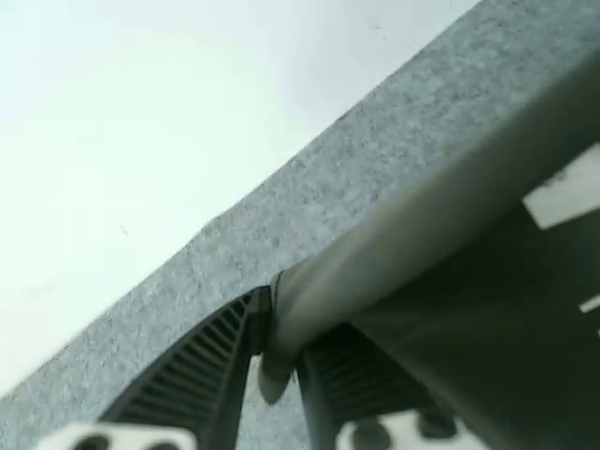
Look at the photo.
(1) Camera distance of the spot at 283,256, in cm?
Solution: About 29.3cm.
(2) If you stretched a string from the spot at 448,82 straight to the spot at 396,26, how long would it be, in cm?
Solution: About 4.8cm.
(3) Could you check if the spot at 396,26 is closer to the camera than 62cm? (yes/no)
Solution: Yes.
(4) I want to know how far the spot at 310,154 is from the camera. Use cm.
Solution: About 30.8cm.
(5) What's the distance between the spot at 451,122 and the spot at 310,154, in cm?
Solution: About 9.9cm.
